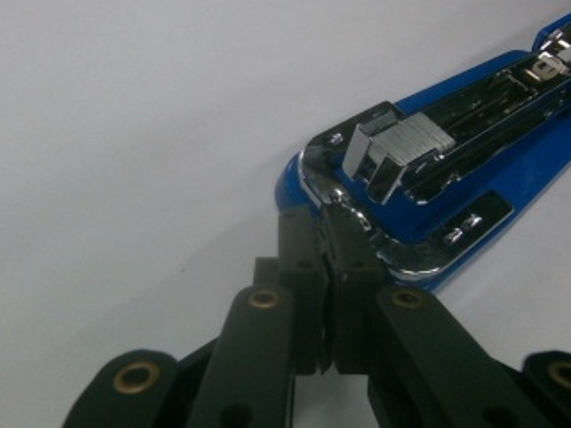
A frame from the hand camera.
Prompt: So how far away from us is the spot at pixel <248, 341> in this picture?
Response: 5.9 cm

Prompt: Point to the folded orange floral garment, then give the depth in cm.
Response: not visible

